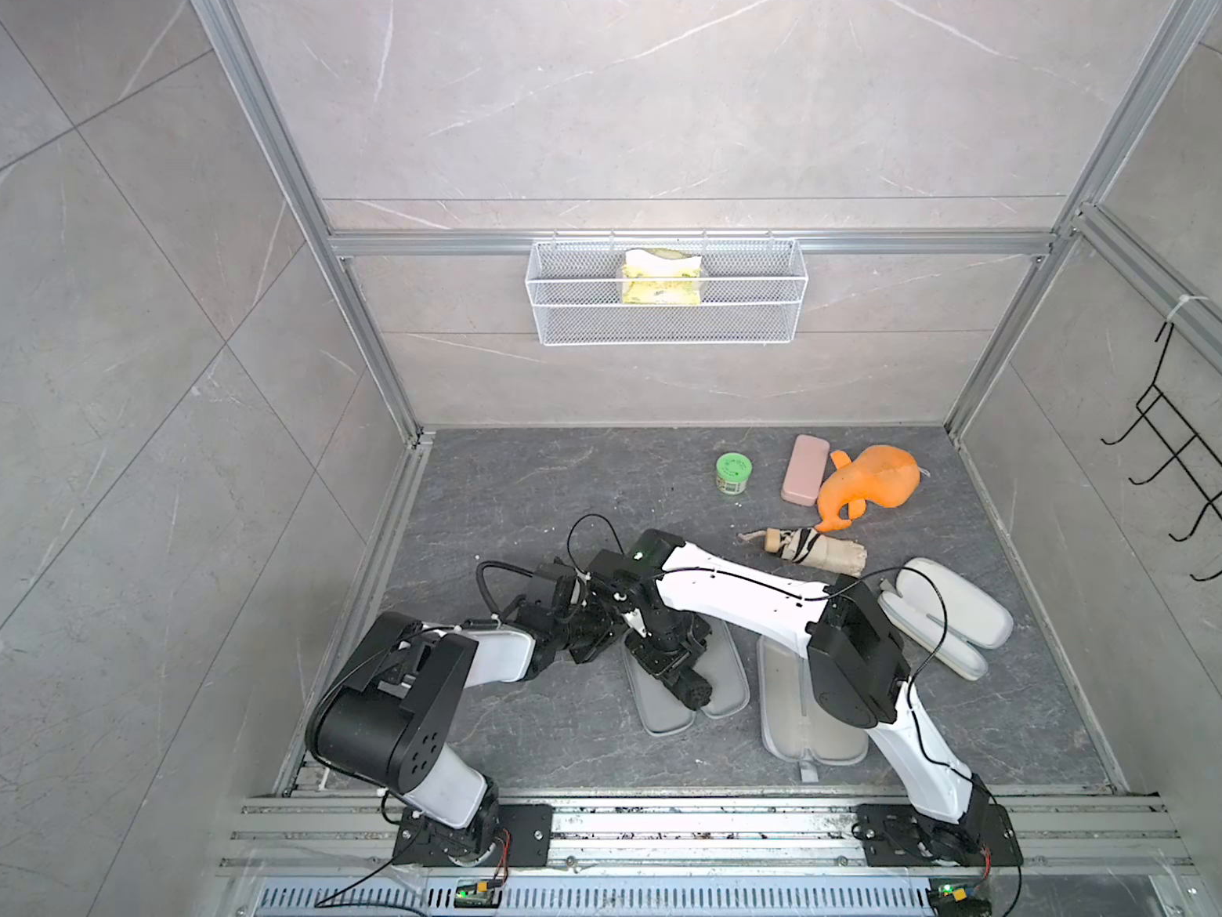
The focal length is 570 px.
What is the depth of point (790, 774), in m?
0.804
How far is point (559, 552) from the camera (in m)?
1.042
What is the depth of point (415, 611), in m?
0.970
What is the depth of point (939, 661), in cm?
88.1
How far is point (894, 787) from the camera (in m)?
0.804
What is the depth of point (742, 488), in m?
1.109
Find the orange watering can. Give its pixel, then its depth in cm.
(887, 475), 105.6 cm
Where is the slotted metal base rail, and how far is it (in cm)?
(564, 856), 73.9 cm
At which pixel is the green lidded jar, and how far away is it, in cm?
(734, 469), 110.2 cm
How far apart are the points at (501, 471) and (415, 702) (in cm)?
72.8
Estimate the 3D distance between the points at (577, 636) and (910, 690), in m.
0.437
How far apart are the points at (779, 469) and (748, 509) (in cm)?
12.2
